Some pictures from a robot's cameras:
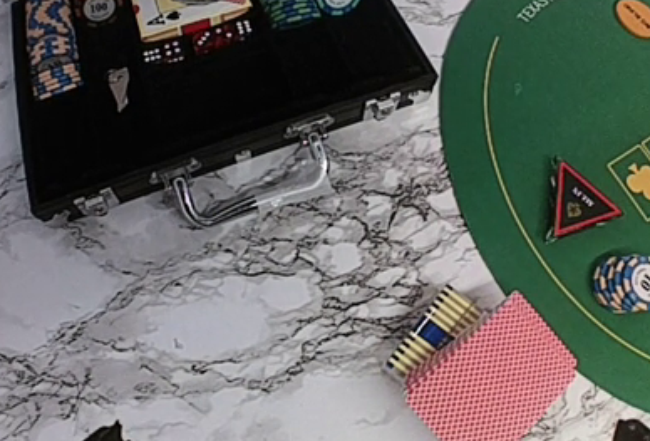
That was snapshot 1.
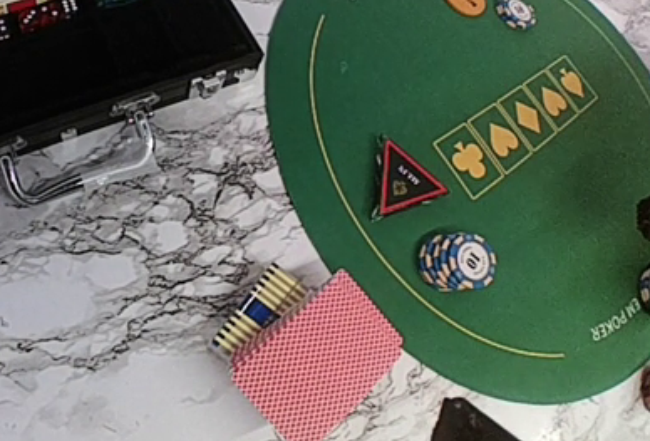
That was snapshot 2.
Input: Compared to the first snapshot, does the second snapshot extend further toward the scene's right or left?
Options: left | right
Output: right
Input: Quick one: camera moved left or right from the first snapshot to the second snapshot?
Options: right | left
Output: right
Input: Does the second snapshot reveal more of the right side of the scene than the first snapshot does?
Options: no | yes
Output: yes
